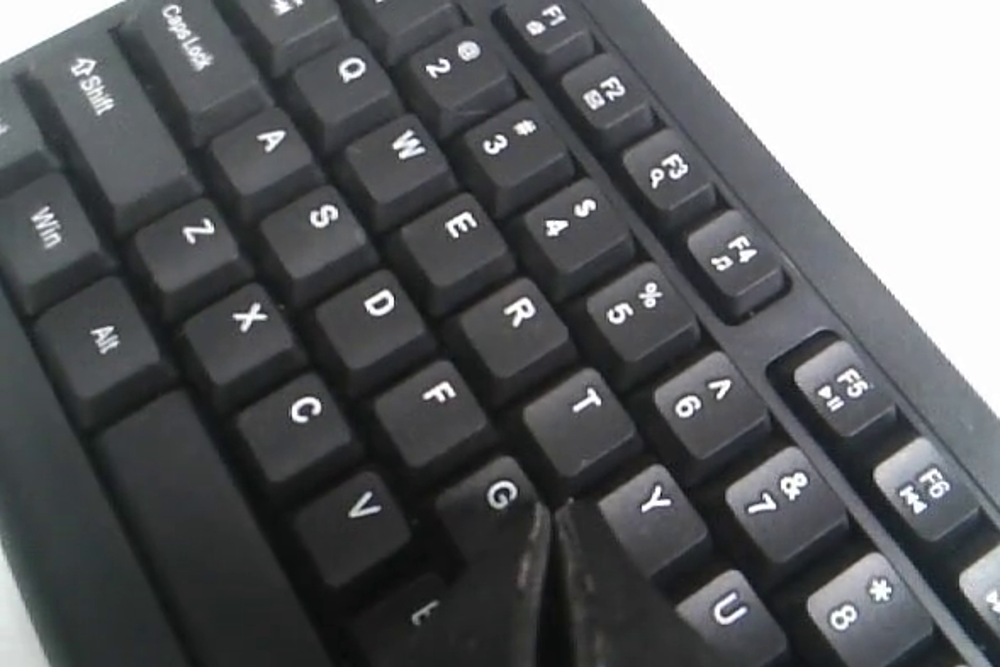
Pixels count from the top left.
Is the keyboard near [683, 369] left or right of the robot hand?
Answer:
right
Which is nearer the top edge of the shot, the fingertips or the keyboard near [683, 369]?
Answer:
the keyboard near [683, 369]
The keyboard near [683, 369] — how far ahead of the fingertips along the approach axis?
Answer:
0.025m
